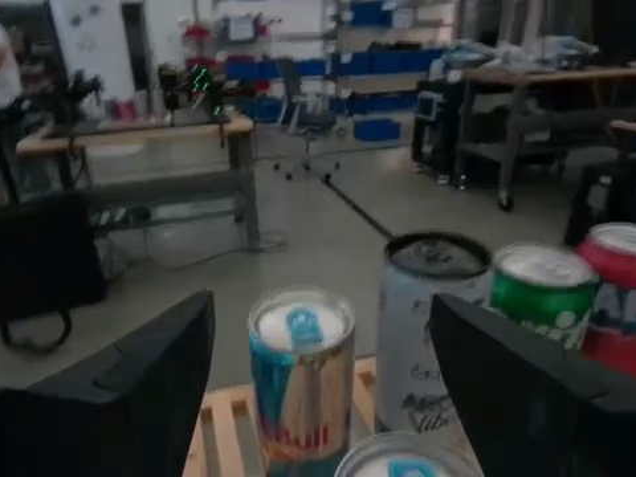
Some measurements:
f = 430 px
Q1. If a spotlight sweeping sideways lit the blue-and-silver can at pixel (x=300, y=378) first and then the green can at pixel (x=543, y=286), which way was it moving, right or left?
1. left 2. right
A1. 2.

Q2. From the camera's angle, does the grey can at pixel (x=408, y=334) head right if it's pushed away from the green can at pixel (x=543, y=286)?
1. yes 2. no
A2. 2.

Q3. Which way, right or left, would I slide the gripper in a photo edit to move it toward the grey can at pixel (x=408, y=334)?
1. right 2. left
A3. 1.

